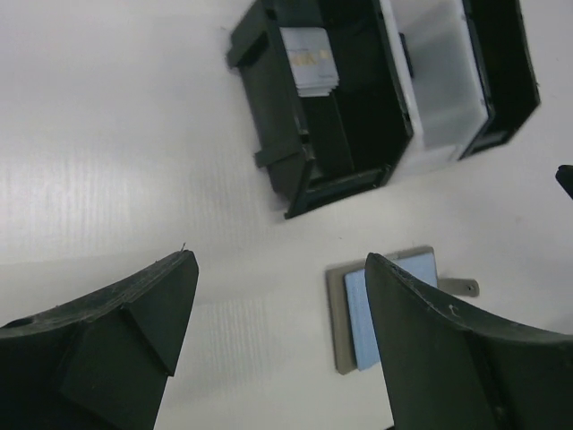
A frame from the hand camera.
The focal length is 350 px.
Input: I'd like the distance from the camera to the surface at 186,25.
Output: About 29.6 centimetres.
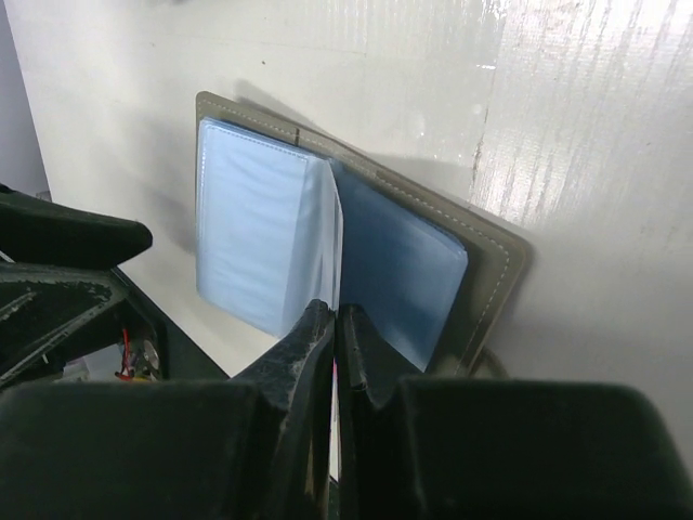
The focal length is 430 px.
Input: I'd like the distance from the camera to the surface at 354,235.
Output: About 15.6 centimetres.
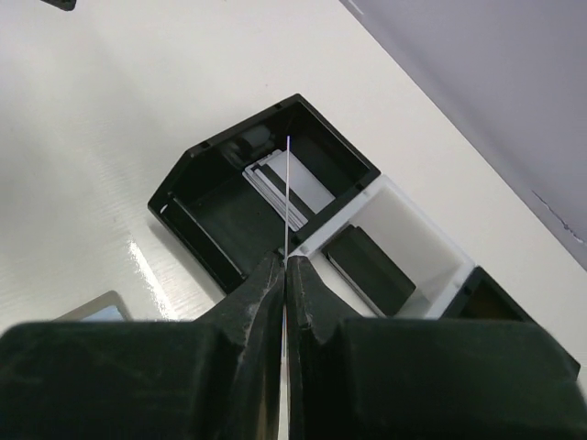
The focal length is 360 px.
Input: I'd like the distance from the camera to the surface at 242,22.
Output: About 52.6 centimetres.
